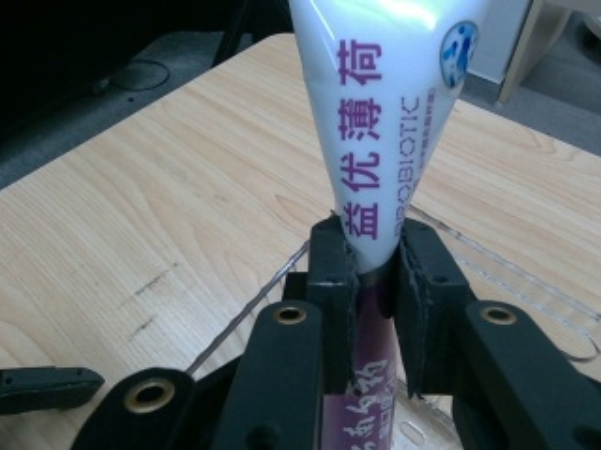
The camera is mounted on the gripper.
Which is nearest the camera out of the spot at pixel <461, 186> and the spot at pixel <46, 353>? spot at pixel <46, 353>
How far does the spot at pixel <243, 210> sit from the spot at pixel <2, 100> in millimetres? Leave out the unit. 1253
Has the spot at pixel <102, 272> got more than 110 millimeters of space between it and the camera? yes
